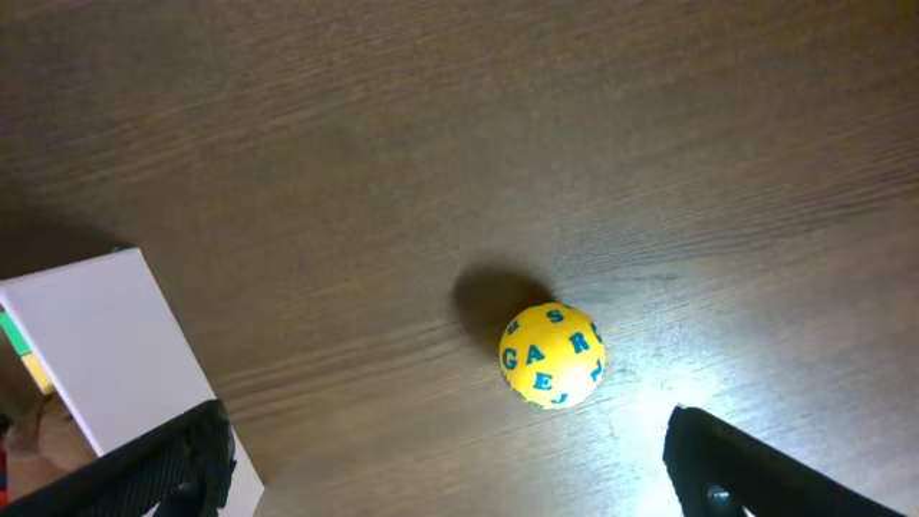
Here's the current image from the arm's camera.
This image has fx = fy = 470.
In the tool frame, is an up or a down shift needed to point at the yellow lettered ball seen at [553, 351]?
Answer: The gripper should go down.
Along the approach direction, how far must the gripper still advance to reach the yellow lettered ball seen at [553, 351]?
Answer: It's 14.8 cm.
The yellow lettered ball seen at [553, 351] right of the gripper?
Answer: Yes
